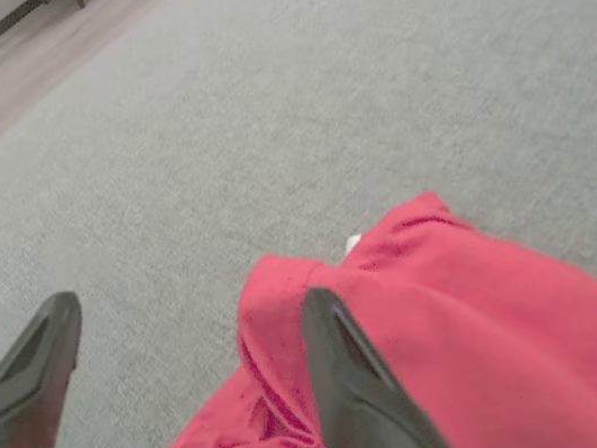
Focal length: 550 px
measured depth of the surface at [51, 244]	29.5 cm
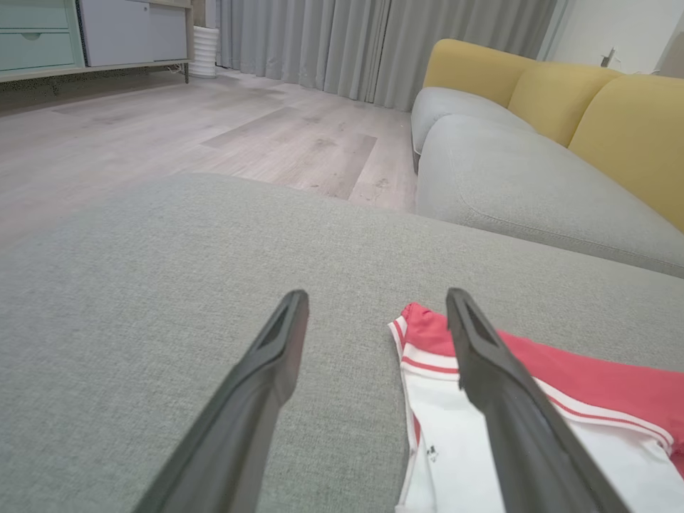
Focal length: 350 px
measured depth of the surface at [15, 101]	172.5 cm
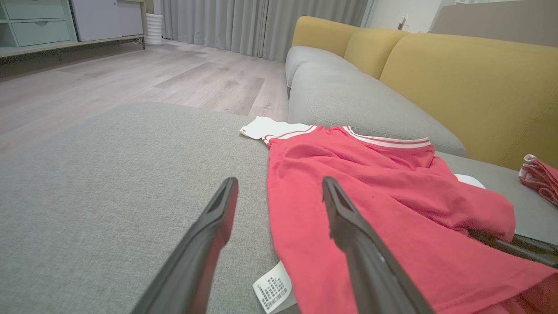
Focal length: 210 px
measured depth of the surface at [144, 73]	173.7 cm
